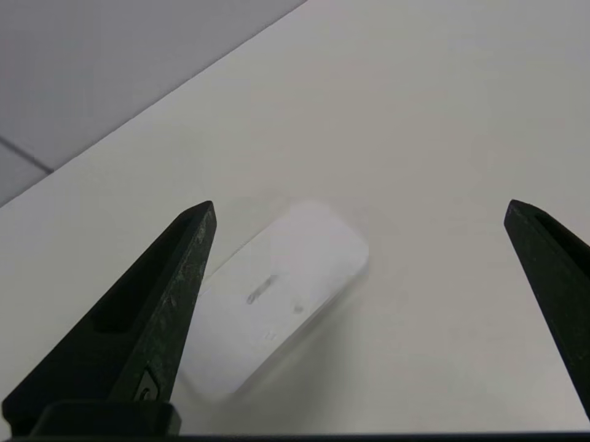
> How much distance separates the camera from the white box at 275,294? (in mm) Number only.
239
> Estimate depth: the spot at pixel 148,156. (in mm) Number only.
333
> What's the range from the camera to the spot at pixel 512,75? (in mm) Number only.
295
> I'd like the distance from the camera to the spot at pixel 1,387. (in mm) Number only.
282
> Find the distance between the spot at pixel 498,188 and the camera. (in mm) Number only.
264
